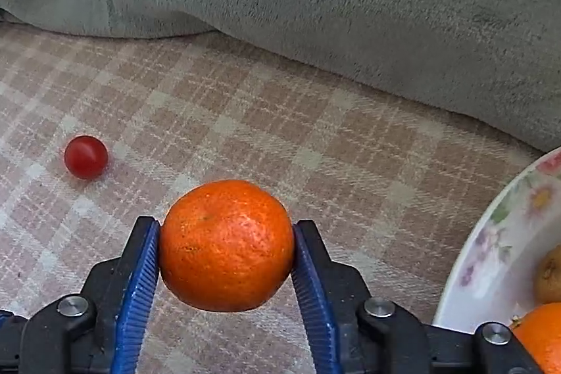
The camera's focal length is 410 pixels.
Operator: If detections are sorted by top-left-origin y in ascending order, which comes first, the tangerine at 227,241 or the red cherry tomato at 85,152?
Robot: the red cherry tomato
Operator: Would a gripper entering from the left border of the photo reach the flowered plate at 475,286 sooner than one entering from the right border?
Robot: no
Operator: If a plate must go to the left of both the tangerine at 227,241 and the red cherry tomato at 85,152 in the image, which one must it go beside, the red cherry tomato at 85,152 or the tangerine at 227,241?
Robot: the red cherry tomato
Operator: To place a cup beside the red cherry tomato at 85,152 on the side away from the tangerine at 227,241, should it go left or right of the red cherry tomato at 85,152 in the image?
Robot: left
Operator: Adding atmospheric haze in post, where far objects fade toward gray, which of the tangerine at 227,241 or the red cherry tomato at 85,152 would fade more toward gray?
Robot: the red cherry tomato
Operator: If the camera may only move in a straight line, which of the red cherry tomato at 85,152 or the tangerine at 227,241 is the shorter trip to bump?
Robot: the tangerine
